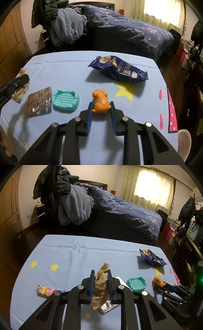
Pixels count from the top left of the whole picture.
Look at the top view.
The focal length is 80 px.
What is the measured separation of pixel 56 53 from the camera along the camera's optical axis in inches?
10.13

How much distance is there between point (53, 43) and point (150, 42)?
701mm

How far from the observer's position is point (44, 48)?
4.721 feet

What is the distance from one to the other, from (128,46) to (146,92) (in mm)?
400

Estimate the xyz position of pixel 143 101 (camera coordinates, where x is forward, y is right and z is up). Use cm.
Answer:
(13.6, 8.3, -3.4)

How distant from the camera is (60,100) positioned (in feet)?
0.421

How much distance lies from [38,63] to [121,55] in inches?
12.35

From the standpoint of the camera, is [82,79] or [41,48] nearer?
[82,79]

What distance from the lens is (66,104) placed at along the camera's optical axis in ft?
0.404

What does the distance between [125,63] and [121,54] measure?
79mm

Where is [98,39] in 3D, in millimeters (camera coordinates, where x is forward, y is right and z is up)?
(625, -30, 410)

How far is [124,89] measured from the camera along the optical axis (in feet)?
0.509

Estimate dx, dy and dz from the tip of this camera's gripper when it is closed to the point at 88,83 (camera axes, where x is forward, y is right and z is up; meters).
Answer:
(0.035, -0.030, 0.039)

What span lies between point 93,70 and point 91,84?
4.5cm

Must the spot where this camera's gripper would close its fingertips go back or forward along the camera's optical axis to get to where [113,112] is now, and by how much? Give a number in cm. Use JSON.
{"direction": "back", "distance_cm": 3.8}

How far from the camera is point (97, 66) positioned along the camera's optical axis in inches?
6.10

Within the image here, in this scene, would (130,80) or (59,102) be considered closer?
(59,102)

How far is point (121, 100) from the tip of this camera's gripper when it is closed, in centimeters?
3.7

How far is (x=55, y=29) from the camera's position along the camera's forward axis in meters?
0.401

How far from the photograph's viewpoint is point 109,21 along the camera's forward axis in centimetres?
48.3

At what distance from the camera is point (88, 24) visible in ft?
1.855

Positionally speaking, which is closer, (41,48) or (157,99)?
(157,99)

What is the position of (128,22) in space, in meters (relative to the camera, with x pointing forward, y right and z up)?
(0.456, 0.216, 0.505)

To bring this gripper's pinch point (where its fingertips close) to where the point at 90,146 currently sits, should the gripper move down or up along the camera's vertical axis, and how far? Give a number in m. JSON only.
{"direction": "down", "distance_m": 0.057}

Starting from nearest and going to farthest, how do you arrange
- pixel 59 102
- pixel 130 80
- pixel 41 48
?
pixel 59 102 < pixel 130 80 < pixel 41 48

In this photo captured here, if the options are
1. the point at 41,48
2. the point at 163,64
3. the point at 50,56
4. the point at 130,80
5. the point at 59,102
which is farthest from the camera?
the point at 41,48

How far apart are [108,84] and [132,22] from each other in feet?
2.061
